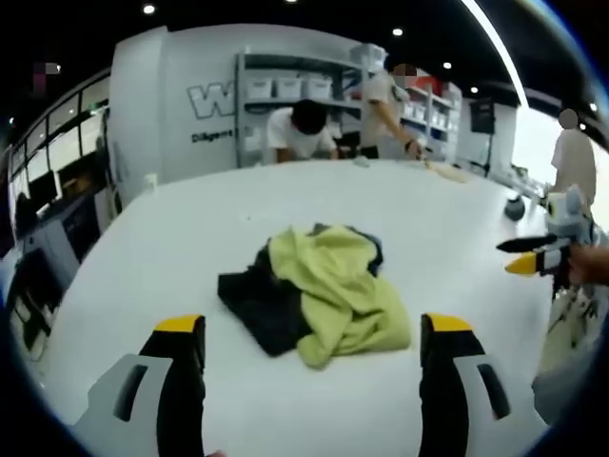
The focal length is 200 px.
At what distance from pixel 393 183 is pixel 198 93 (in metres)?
2.49

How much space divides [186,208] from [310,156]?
3.496 ft

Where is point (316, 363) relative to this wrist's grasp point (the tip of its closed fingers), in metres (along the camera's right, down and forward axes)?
(0.010, 0.085, 0.047)

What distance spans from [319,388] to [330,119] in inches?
119.96

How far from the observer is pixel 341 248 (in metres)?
0.29

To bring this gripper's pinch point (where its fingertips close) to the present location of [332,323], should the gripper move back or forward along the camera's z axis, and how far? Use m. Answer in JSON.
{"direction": "forward", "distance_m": 0.075}

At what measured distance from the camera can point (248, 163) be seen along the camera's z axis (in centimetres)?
204.5

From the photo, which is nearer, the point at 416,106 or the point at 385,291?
the point at 385,291

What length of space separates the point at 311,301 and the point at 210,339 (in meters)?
0.13

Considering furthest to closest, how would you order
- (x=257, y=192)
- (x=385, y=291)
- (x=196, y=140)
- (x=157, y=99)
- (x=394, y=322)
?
(x=196, y=140) → (x=157, y=99) → (x=257, y=192) → (x=385, y=291) → (x=394, y=322)

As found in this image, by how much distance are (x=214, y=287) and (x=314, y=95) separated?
2.26m

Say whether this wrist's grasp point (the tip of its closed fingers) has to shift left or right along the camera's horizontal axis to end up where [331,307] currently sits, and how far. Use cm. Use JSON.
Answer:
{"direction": "right", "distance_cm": 2.9}

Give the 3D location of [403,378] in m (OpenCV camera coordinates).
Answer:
(0.098, 0.155, 0.150)

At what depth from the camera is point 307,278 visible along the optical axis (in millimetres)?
252

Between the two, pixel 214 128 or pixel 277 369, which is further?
pixel 214 128

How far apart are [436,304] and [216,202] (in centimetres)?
59.3

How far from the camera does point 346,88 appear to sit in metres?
2.55

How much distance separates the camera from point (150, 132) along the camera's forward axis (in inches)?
62.68

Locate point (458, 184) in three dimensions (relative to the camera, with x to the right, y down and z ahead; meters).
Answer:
(0.843, -0.250, 0.898)

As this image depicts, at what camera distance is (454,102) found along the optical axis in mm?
3062

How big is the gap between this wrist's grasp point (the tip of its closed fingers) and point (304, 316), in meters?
0.10

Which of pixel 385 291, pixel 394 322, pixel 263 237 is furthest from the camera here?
pixel 263 237

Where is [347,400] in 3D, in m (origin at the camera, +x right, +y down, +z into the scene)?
(0.036, 0.161, 0.137)

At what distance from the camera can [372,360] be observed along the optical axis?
0.17m

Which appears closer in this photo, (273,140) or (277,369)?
(277,369)

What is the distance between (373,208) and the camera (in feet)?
1.74

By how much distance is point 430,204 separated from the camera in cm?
58.3
